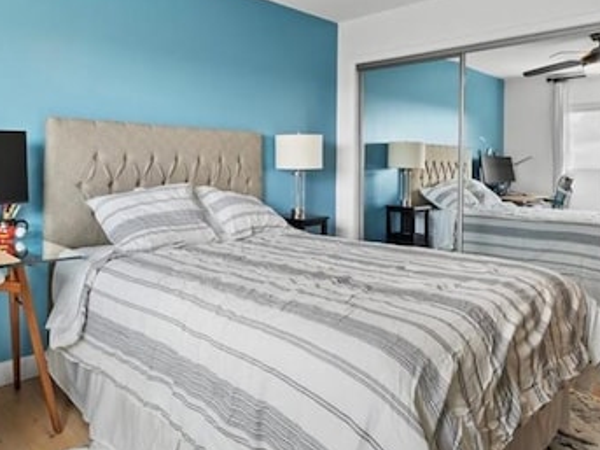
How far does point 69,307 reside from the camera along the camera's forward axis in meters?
2.26

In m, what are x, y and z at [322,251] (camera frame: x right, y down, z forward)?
(0.11, 0.13, 2.59)

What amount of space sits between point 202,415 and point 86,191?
1.73m

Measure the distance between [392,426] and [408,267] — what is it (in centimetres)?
112

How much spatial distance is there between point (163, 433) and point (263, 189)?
2.44 meters

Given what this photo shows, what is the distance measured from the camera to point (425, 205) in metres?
4.26

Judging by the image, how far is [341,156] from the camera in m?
4.68

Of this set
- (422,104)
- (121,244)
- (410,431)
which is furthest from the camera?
(422,104)

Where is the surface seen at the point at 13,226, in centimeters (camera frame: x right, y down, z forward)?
(-143, 0, 227)

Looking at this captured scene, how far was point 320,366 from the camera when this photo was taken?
1.31 m

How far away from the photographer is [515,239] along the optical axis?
12.5 ft

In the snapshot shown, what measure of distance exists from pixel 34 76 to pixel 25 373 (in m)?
1.70

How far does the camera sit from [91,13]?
2.77 meters

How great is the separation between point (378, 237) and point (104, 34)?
2.92m

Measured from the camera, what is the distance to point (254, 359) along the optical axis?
144cm

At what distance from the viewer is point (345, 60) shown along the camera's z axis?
454 centimetres

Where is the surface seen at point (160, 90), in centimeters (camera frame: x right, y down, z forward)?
(-97, -94, 317)

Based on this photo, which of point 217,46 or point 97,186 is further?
point 217,46

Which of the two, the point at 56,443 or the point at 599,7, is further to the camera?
the point at 599,7

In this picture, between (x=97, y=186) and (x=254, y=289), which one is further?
(x=97, y=186)

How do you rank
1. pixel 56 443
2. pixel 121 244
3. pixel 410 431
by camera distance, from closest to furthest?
pixel 410 431 < pixel 56 443 < pixel 121 244

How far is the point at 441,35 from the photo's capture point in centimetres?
387

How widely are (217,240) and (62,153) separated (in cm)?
103
